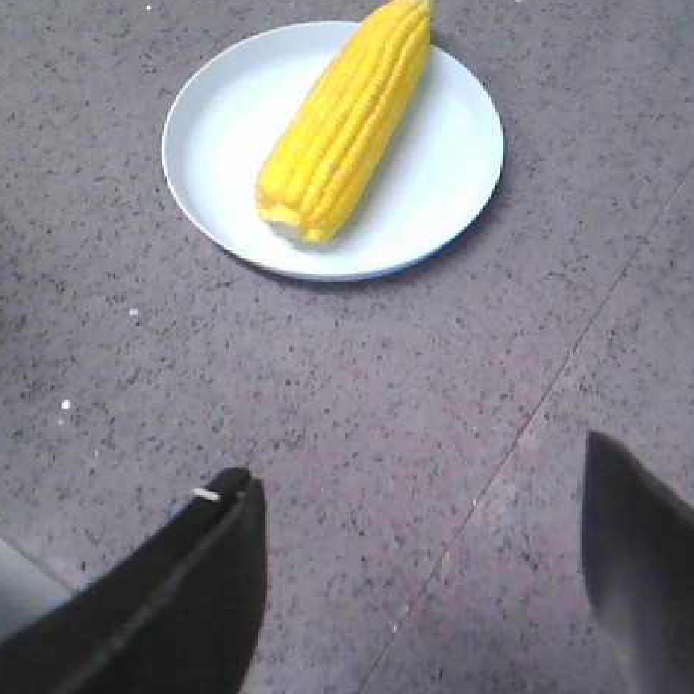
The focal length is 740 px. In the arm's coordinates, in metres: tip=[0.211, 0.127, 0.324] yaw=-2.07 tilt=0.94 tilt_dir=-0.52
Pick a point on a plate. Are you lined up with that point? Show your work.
Plate: pixel (437, 175)
Where the gripper would land, going straight down: (415, 691)
Error right in the picture ≈ 0.014 m
Error up in the picture ≈ 0.260 m
Picture right, in the arm's axes = (cos(yaw), sin(yaw)) = (cos(-2.07), sin(-2.07)) = (-0.479, -0.878)
Picture up, in the arm's axes = (-sin(yaw), cos(yaw)) = (0.878, -0.479)
Move = error right · picture right + error up · picture up = 0.014 · (-0.479, -0.878) + 0.260 · (0.878, -0.479) = (0.222, -0.137) m
Goal = tip + move = (0.211, 0.127) + (0.222, -0.137) = (0.433, -0.010) m
Length of the move = √(0.222² + (-0.137)²) = 0.261 m
Lined up (within 0.02 m)? 0.261 ≥ 0.02, so no
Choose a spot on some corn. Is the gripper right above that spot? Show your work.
Corn: pixel (315, 175)
Where the gripper would land, going straight down: (415, 691)
Error right in the picture ≈ -0.048 m
Error up in the picture ≈ 0.217 m
Picture right, in the arm's axes = (cos(yaw), sin(yaw)) = (cos(-2.07), sin(-2.07)) = (-0.479, -0.878)
Picture up, in the arm's axes = (-sin(yaw), cos(yaw)) = (0.878, -0.479)
Move = error right · picture right + error up · picture up = -0.048 · (-0.479, -0.878) + 0.217 · (0.878, -0.479) = (0.214, -0.062) m
Goal = tip + move = (0.211, 0.127) + (0.214, -0.062) = (0.425, 0.065) m
Length of the move = √(0.214² + (-0.062)²) = 0.223 m
Lined up (within 0.02 m)? 0.223 ≥ 0.02, so no
